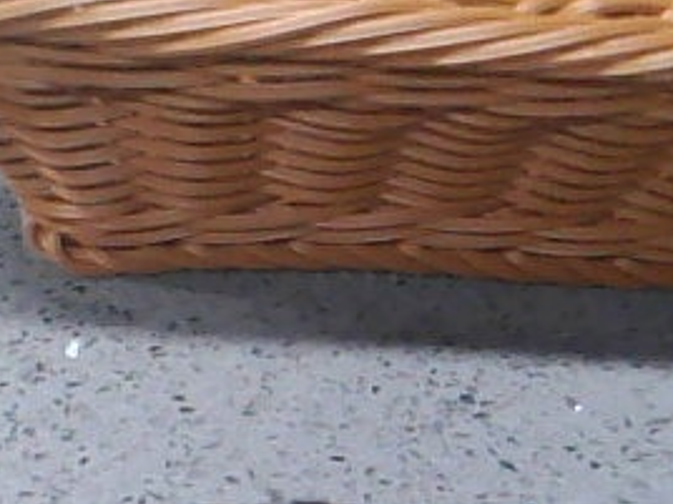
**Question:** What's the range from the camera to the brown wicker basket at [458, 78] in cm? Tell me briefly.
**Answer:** About 18.7 cm.

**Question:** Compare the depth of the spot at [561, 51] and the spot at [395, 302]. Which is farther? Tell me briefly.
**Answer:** The spot at [395, 302], by depth.

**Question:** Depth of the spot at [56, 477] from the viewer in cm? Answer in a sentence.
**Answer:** It's about 19.1 cm away.

